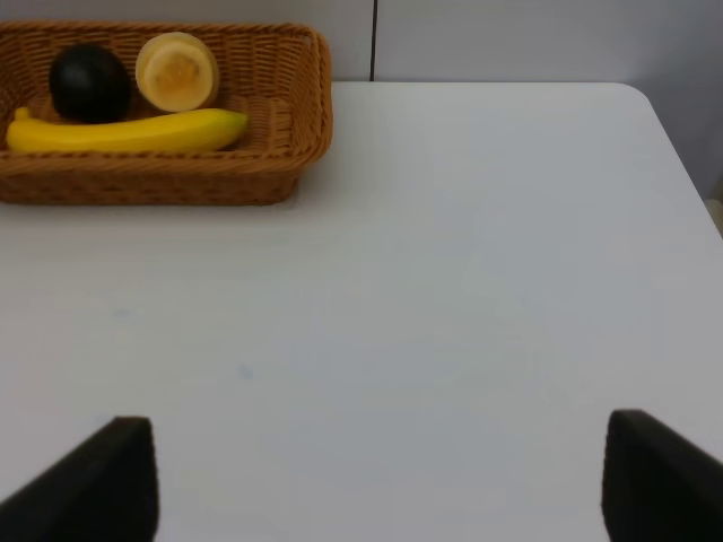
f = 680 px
1. depth from camera for the spot at column 310, row 375
Answer in centimeters. Tell me briefly.
It's about 44.1 cm away.
2. Camera-to-spot at column 140, row 445 range in centimeters? Tell me briefly.
11.1 cm.
3. distance from camera to the spot at column 578, row 52 in centimeters? Tell me briefly.
Depth: 63.3 cm.
4. quick q: the spot at column 282, row 75 under 50 cm from the cam?
No
5. How much distance separates the camera from the spot at column 123, row 55 in centimeters? Tell me briefly.
That's 60.7 cm.
6. Please give distance of the spot at column 578, row 52 from the spot at column 310, row 375. Answer in centimeters. Tell me briefly.
Approximately 40.6 cm.
7. Estimate how far the spot at column 123, row 55 lies from the spot at column 170, row 18 in the physical scene. Answer in centimeters. Tell me briefly.
Approximately 5.3 cm.
